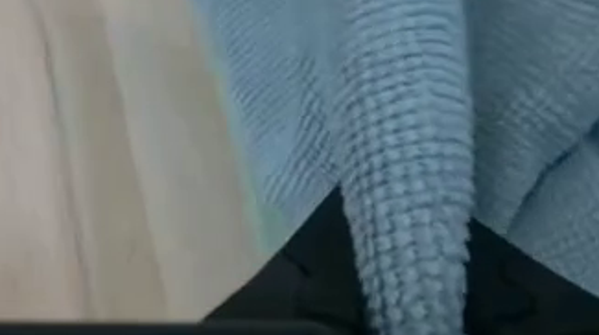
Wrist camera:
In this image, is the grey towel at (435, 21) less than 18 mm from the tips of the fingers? no
